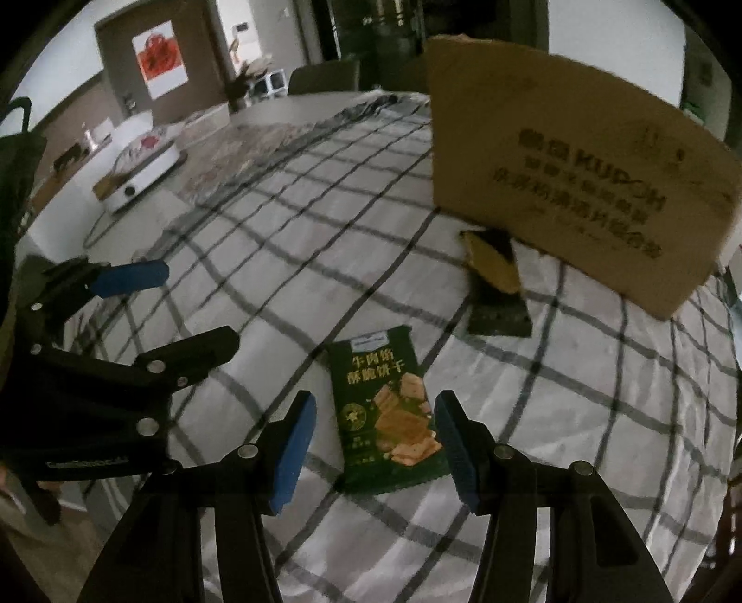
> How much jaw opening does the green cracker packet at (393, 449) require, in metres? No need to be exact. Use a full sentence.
The span of the green cracker packet at (393, 449) from edge to edge is 0.05 m.
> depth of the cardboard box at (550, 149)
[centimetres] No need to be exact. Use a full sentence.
Along the camera's viewing axis, the cardboard box at (550, 149) is 13 cm out.
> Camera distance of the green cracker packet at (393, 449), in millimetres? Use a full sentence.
The green cracker packet at (393, 449) lies at roughly 122 mm from the camera.
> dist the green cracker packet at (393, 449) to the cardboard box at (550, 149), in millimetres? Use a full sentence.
Measured in 3D, the distance from the green cracker packet at (393, 449) to the cardboard box at (550, 149) is 189 mm.
